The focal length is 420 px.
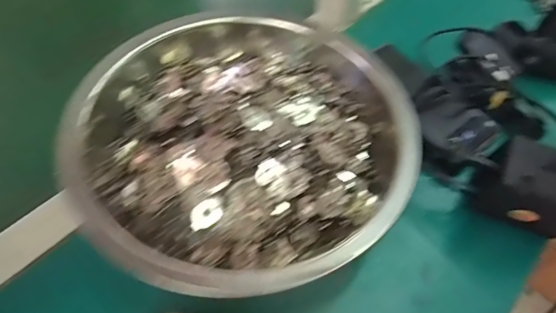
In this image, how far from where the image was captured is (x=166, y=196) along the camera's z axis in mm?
298

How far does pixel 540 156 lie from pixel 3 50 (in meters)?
0.665

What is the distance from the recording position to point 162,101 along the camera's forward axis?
1.175 ft

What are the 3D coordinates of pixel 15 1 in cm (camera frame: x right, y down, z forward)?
(-37.0, -21.9, 61.4)

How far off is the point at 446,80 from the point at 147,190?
30.8 centimetres

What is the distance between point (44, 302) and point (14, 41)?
0.431 meters

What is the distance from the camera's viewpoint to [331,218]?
1.030 ft

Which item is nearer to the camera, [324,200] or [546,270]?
[324,200]

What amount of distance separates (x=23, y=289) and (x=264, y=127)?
226 mm

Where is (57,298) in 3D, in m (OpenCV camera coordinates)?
(-0.177, 0.114, 0.350)

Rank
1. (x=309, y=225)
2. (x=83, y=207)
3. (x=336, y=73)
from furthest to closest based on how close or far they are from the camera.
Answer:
(x=336, y=73) → (x=309, y=225) → (x=83, y=207)

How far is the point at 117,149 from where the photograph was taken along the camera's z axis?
0.349m

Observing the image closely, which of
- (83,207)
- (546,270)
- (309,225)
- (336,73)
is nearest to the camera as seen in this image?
(83,207)

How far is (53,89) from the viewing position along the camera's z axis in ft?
2.116

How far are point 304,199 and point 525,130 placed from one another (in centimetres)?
25.4

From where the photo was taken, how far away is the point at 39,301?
0.342 meters

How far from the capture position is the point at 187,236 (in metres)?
0.284

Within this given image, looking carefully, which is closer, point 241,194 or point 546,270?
point 241,194

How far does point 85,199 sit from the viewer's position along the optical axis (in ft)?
0.928

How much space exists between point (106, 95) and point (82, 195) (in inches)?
6.12

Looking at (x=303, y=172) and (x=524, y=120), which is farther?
(x=524, y=120)

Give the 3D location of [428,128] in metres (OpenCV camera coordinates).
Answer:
(0.141, -0.027, 0.388)

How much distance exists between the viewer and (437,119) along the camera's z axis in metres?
0.396
